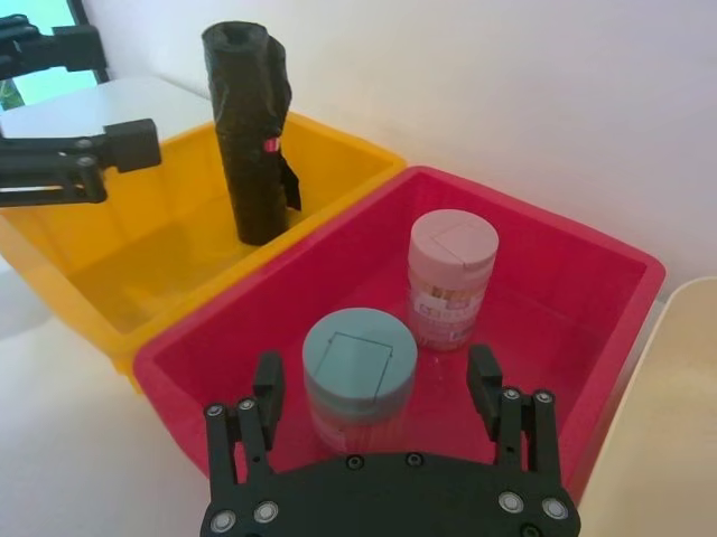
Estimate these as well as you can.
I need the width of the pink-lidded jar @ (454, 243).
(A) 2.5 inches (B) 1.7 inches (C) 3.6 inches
(B) 1.7 inches
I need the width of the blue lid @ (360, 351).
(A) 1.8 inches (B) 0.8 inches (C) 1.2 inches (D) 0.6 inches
(A) 1.8 inches
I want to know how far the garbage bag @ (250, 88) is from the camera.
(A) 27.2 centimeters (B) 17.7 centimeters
(A) 27.2 centimeters
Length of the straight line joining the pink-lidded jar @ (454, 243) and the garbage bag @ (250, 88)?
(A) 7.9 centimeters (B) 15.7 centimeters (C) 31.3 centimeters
(B) 15.7 centimeters
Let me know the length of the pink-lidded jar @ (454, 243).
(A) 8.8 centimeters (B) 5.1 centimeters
(A) 8.8 centimeters
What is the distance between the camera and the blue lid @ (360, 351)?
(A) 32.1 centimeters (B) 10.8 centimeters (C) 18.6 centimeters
(C) 18.6 centimeters
